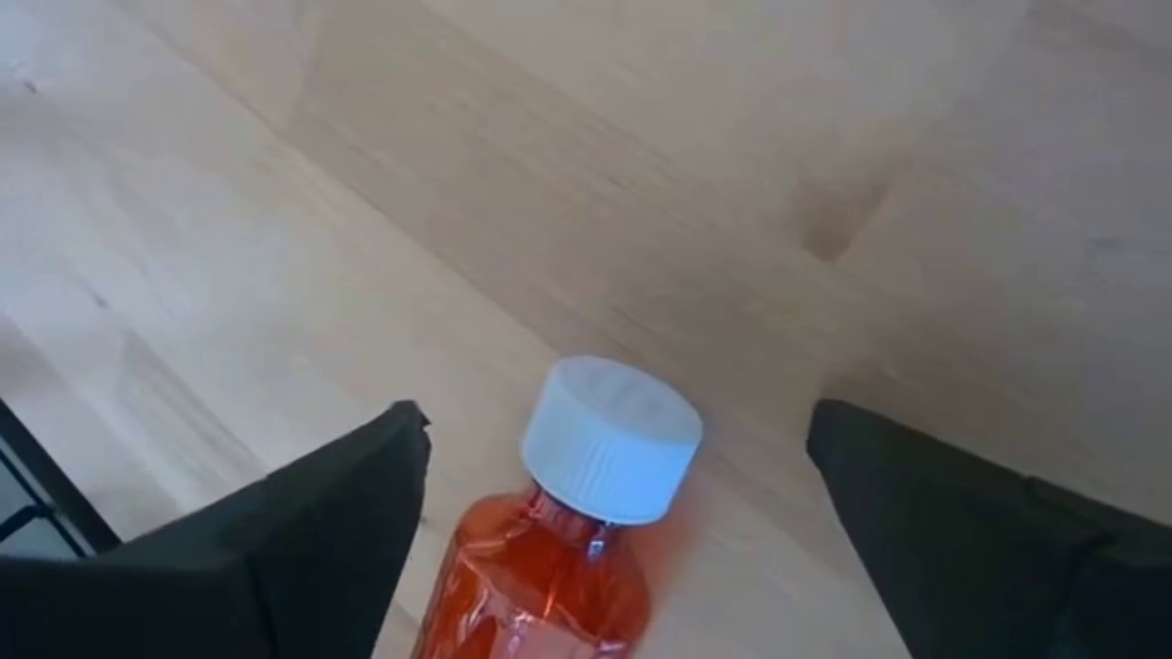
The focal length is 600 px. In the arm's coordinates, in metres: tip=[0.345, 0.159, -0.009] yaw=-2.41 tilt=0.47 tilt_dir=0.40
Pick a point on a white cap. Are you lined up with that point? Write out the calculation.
White cap: at (612, 438)
Going straight down, the gripper lands at: (643, 429)
Offset right in the picture ≈ 0.001 m
Offset up in the picture ≈ 0.004 m
Picture right, in the arm's axes = (cos(yaw), sin(yaw)) = (cos(-2.41), sin(-2.41)) = (-0.744, -0.668)
Picture up, in the arm's axes = (-sin(yaw), cos(yaw)) = (0.668, -0.744)
Move = offset right × picture right + offset up × picture up = 0.001 × (-0.744, -0.668) + 0.004 × (0.668, -0.744) = (0.002, -0.004) m
Goal = tip + move = (0.345, 0.159) + (0.002, -0.004) = (0.347, 0.155) m
Distance to move = √(0.002² + (-0.004)²) = 0.004 m
Lined up (within 0.02 m)? 0.004 < 0.02, so yes
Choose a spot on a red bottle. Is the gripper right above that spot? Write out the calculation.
Red bottle: at (539, 597)
Going straight down, the gripper lands at: (643, 429)
Offset right in the picture ≈ -0.009 m
Offset up in the picture ≈ -0.024 m
Picture right, in the arm's axes = (cos(yaw), sin(yaw)) = (cos(-2.41), sin(-2.41)) = (-0.744, -0.668)
Picture up, in the arm's axes = (-sin(yaw), cos(yaw)) = (0.668, -0.744)
Move = offset right × picture right + offset up × picture up = -0.009 × (-0.744, -0.668) + (-0.024) × (0.668, -0.744) = (-0.009, 0.024) m
Goal = tip + move = (0.345, 0.159) + (-0.009, 0.024) = (0.336, 0.183) m
Distance to move = √((-0.009)² + 0.024²) = 0.026 m
Lined up (within 0.02 m)? 0.026 ≥ 0.02, so no
